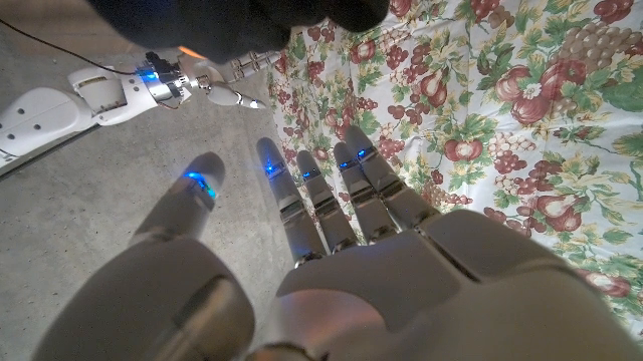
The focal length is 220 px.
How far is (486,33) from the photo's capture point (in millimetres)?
510

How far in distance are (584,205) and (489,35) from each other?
0.42m

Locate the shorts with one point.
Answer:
[241, 20]

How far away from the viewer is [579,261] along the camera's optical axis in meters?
0.56

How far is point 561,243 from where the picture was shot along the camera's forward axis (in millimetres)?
567

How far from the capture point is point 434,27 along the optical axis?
0.59 metres

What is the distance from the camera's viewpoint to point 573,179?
509 mm

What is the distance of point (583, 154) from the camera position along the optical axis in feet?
1.59

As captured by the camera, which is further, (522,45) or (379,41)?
(379,41)

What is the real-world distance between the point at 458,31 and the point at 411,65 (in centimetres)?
13.1

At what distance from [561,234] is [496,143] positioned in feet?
0.86

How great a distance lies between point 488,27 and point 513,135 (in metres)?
0.24

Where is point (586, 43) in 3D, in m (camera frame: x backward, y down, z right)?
(-0.417, -0.255, 0.495)

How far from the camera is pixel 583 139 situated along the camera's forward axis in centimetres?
47.6

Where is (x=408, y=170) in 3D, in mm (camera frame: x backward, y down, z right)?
(-801, -68, 310)

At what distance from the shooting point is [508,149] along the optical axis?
0.57 m
